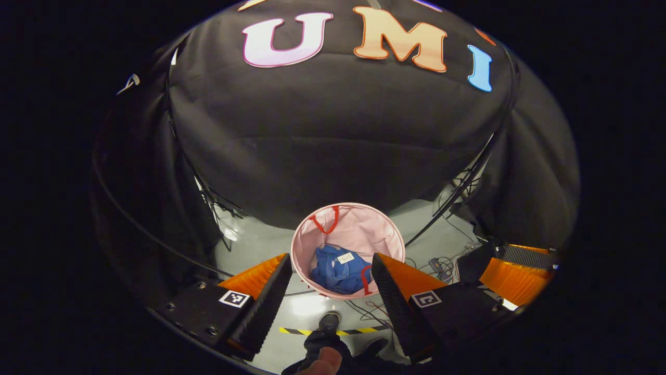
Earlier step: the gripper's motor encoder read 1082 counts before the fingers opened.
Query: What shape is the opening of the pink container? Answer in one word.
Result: Round
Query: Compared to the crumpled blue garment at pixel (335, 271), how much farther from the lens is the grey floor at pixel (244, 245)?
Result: approximately 32 cm
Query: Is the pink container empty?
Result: No, there is something blue inside it.
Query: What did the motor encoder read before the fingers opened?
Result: 1082 counts
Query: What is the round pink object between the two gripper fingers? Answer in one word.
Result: Basket
